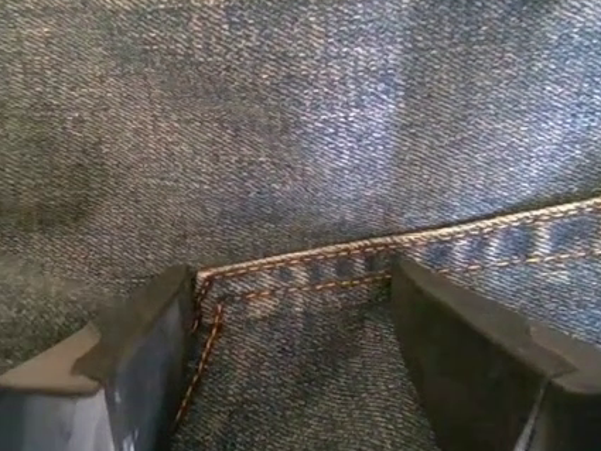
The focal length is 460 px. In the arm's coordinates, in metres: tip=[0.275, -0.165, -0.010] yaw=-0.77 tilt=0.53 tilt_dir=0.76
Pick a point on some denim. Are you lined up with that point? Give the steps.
Denim: pixel (289, 294)
Spot straight below the gripper: (291, 296)
Error right in the picture ≈ -0.001 m
Error up in the picture ≈ 0.001 m
Picture right, in the arm's axes = (cos(yaw), sin(yaw)) = (cos(-0.77), sin(-0.77)) = (0.718, -0.696)
Picture up, in the arm's axes = (-sin(yaw), cos(yaw)) = (0.696, 0.718)
Move = error right × picture right + error up × picture up = -0.001 × (0.718, -0.696) + 0.001 × (0.696, 0.718) = (0.000, 0.001) m
New position = tip + move = (0.275, -0.165) + (0.000, 0.001) = (0.275, -0.164) m
Distance to move = √(0.000² + 0.001²) = 0.001 m
Lined up (within 0.02 m)? 0.001 < 0.02, so yes
